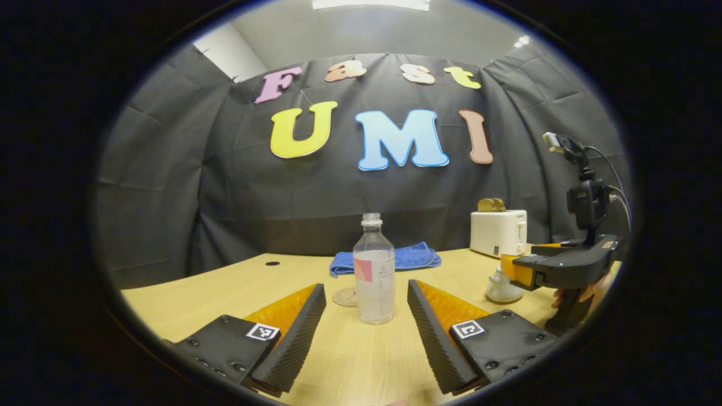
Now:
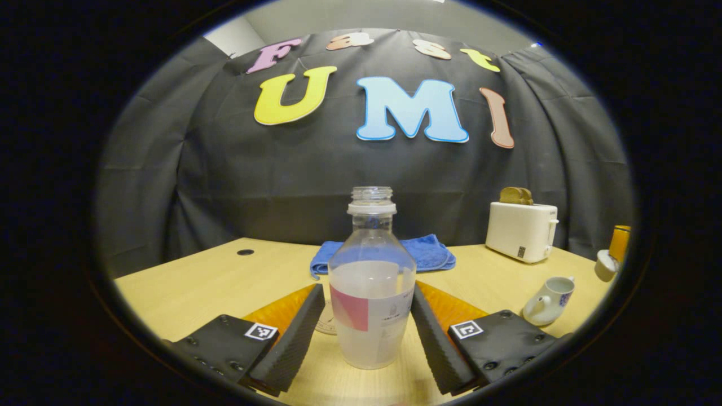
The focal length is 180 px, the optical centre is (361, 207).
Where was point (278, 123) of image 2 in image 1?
[293, 157]
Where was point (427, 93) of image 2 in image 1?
[413, 123]
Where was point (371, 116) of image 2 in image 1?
[369, 149]
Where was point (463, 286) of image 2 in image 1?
[446, 279]
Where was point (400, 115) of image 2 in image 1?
[391, 147]
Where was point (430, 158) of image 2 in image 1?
[418, 181]
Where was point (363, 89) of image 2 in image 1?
[360, 124]
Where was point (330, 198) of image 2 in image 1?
[341, 218]
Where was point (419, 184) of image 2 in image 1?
[410, 203]
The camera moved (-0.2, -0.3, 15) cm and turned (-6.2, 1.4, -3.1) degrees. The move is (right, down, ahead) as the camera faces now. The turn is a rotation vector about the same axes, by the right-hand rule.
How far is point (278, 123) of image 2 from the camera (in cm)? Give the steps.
In image 1: (293, 157)
Lens distortion: too large to triangulate
Depth ≈ 53.0 cm
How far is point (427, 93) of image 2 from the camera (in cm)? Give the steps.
In image 1: (413, 123)
Lens distortion: too large to triangulate
Depth ≈ 48.7 cm
